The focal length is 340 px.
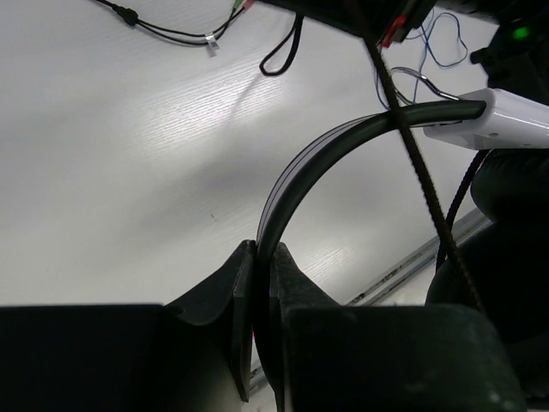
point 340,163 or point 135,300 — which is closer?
point 135,300

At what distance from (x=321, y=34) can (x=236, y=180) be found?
24.5cm

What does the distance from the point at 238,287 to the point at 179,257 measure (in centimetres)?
32.6

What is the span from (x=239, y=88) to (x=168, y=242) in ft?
0.698

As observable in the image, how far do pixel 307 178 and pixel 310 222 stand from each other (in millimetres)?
341

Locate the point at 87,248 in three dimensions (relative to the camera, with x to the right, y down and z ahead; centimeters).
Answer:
(-20.8, 4.1, 36.6)

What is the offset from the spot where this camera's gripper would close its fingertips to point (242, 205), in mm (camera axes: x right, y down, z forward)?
(-38, -23, 277)

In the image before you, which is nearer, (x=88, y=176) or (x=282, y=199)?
(x=282, y=199)

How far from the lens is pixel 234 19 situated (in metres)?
0.432

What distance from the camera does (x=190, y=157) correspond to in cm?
40.6

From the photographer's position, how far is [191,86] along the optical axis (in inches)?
16.16

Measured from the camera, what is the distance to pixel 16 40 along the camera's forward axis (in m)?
0.351

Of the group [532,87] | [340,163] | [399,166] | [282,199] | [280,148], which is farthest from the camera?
[399,166]

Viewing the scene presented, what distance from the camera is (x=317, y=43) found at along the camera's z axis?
47.1 centimetres

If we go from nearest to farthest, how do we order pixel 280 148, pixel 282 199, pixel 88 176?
pixel 282 199 → pixel 88 176 → pixel 280 148

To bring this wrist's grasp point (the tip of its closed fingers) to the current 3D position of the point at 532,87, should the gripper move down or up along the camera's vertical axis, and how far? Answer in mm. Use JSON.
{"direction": "up", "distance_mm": 105}

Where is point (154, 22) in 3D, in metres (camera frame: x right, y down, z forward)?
(-0.147, -0.226, 0.399)

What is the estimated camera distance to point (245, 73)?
434 mm

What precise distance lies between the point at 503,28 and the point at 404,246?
0.323 m

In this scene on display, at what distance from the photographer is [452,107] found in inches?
4.80

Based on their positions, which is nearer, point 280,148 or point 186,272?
point 186,272

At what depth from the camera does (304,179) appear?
0.118 metres

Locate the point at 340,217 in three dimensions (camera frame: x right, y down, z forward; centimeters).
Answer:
(9.0, 0.9, 47.2)

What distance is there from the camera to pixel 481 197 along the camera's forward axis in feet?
0.563

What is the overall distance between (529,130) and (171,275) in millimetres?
363

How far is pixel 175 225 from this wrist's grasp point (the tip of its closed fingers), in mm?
274

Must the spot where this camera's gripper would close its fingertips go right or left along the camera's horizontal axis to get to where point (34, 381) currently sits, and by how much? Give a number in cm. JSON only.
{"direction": "left", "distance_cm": 1.6}
